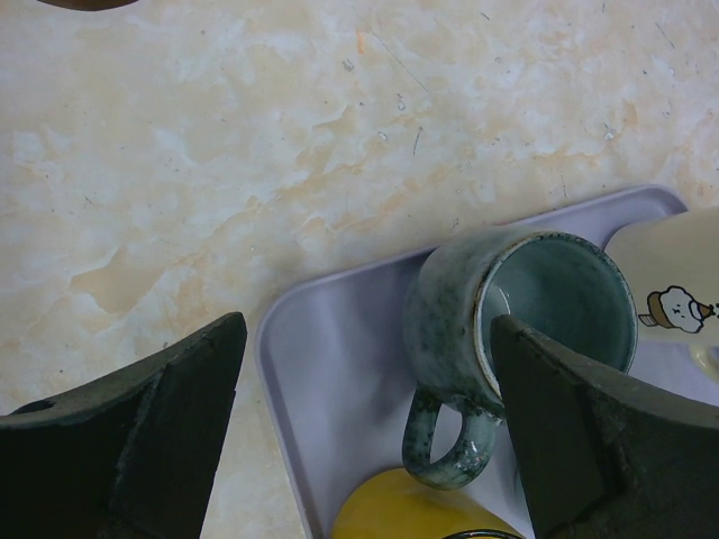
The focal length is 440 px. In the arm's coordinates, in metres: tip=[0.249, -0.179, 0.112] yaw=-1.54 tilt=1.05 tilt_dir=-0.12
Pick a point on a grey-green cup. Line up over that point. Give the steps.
Grey-green cup: at (553, 280)
Spot straight below the gripper: (328, 331)
Error right in the image ≈ 0.109 m
Error up in the image ≈ 0.025 m
Image right, in the arm's axes = (cos(yaw), sin(yaw)) = (cos(-1.54), sin(-1.54)) = (0.031, -1.000)
Image up, in the arm's axes = (-sin(yaw), cos(yaw)) = (1.000, 0.031)
Move = error right × image right + error up × image up = 0.109 × (0.031, -1.000) + 0.025 × (1.000, 0.031) = (0.028, -0.108) m
New position = tip + move = (0.249, -0.179) + (0.028, -0.108) = (0.277, -0.287) m
Distance to move = √(0.028² + (-0.108)²) = 0.112 m
Already lined up (within 0.02 m)? 0.112 ≥ 0.02, so no
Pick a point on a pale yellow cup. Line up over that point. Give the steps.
Pale yellow cup: at (390, 505)
Spot straight below the gripper: (328, 331)
Error right in the image ≈ 0.024 m
Error up in the image ≈ -0.080 m
Image right, in the arm's axes = (cos(yaw), sin(yaw)) = (cos(-1.54), sin(-1.54)) = (0.031, -1.000)
Image up, in the arm's axes = (-sin(yaw), cos(yaw)) = (1.000, 0.031)
Move = error right × image right + error up × image up = 0.024 × (0.031, -1.000) + (-0.080) × (1.000, 0.031) = (-0.079, -0.026) m
New position = tip + move = (0.249, -0.179) + (-0.079, -0.026) = (0.170, -0.205) m
Distance to move = √((-0.079)² + (-0.026)²) = 0.083 m
Already lined up (within 0.02 m)? 0.083 ≥ 0.02, so no
